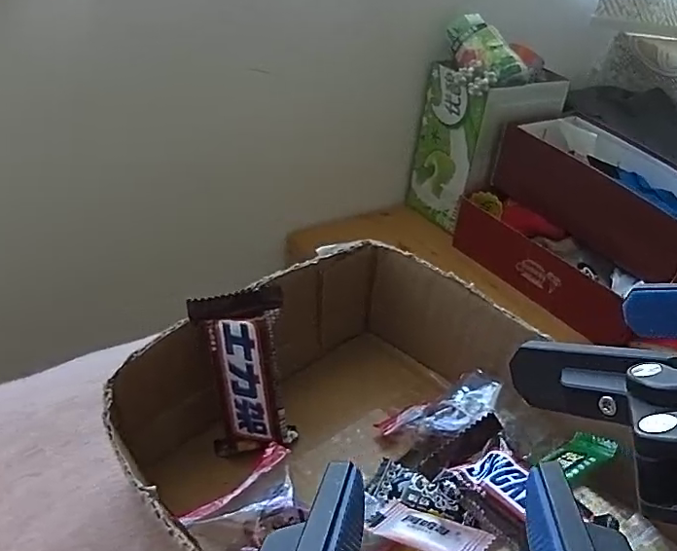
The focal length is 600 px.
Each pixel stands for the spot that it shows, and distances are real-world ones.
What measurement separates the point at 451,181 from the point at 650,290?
717 millimetres

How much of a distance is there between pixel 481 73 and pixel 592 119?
246mm

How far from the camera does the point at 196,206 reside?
75.6 cm

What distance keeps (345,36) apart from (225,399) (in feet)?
1.98

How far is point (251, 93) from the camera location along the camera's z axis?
2.339 ft

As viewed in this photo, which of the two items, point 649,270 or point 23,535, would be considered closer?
point 23,535

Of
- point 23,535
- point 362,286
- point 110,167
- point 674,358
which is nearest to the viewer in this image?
point 674,358

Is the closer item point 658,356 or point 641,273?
point 658,356

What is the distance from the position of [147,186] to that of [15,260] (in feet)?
0.61

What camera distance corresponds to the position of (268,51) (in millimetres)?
692

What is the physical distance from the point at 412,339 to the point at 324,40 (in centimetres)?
52.8

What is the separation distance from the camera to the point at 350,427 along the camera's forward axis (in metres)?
0.28

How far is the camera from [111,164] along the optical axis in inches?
25.81

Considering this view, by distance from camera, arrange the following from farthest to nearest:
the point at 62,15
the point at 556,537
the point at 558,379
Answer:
1. the point at 62,15
2. the point at 558,379
3. the point at 556,537

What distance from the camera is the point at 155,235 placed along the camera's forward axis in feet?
2.44

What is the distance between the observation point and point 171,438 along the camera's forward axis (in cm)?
26.6

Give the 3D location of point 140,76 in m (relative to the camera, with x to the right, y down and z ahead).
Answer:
(-0.226, -0.221, 0.619)

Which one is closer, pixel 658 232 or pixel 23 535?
pixel 23 535

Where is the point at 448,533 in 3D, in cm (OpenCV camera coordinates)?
(3.9, 9.7, 20.8)

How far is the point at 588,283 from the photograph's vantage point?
701 millimetres

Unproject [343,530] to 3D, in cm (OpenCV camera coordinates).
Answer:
(0.0, 4.3, 9.6)

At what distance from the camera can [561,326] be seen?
0.75 m

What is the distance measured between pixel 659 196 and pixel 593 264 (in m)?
0.16
